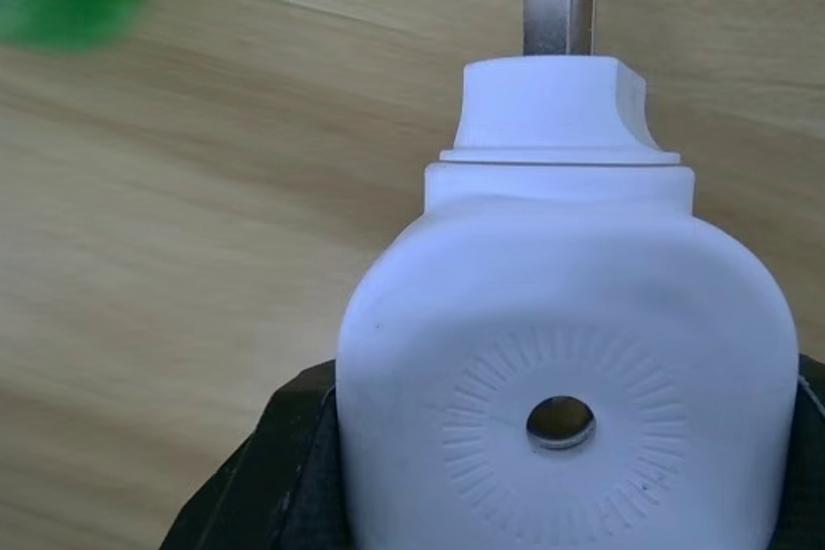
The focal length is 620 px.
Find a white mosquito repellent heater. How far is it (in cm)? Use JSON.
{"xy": [566, 355], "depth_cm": 7.5}
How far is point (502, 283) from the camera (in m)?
0.072
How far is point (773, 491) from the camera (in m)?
0.079
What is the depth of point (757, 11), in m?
0.104
